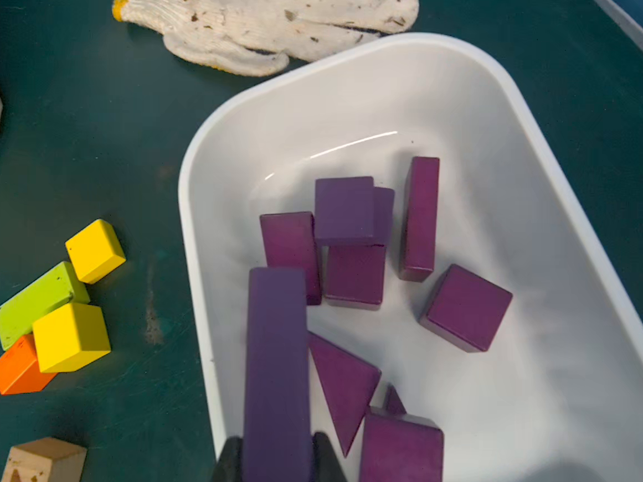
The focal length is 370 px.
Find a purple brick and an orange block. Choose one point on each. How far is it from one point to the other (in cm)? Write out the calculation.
Purple brick: pixel (279, 453), depth ≈ 8.1 cm
Orange block: pixel (17, 372), depth ≈ 22.5 cm
Offset in the image plane ≈ 15.7 cm
Depth offset = 22.5 - 8.1 = 14.4 cm
Straight-line distance = sqrt(offset in the image plane^2 + depth offset^2) = sqrt(15.7^2 + 14.4^2) = 21.3 cm
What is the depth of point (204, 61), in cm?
27.9
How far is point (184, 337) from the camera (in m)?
0.238
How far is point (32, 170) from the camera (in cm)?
30.6
